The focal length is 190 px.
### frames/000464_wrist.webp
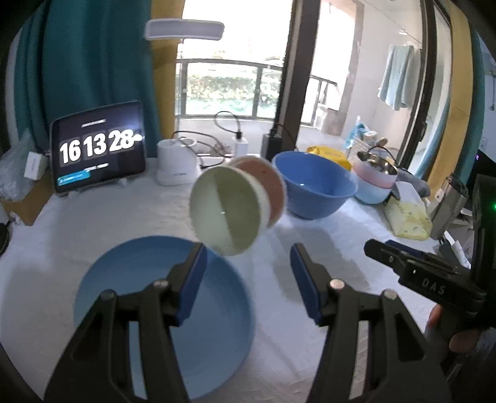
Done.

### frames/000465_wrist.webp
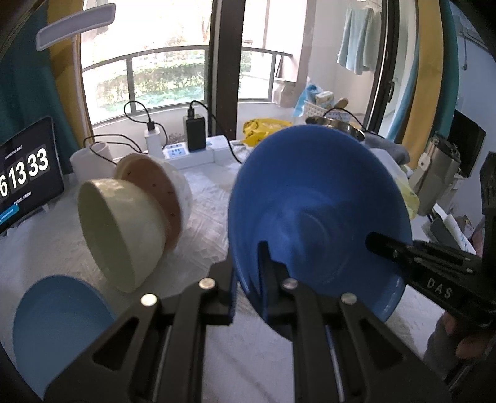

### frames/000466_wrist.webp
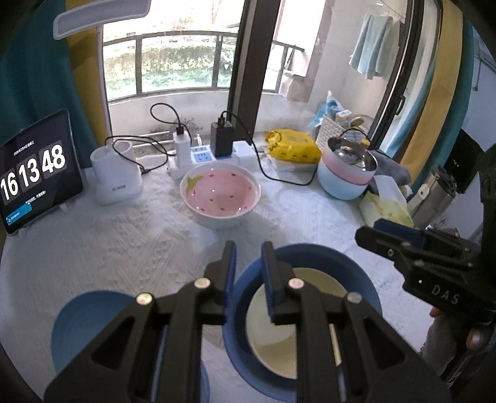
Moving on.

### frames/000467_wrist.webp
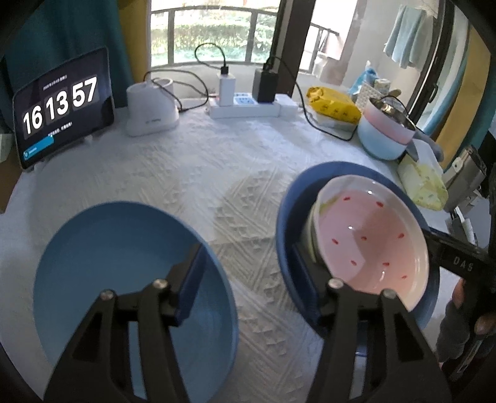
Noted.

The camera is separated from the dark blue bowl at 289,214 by 13 centimetres.
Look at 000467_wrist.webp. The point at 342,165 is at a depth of 16 centimetres.
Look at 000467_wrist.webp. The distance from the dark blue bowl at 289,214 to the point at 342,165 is 8 centimetres.
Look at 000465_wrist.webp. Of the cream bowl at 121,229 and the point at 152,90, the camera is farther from the point at 152,90.
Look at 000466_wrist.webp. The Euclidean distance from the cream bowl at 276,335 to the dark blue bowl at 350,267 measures 12 centimetres.
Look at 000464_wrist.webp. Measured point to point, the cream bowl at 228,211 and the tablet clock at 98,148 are 32 centimetres apart.
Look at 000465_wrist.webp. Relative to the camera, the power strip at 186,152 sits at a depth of 35 centimetres.
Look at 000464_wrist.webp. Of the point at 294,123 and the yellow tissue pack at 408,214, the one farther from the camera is the point at 294,123.
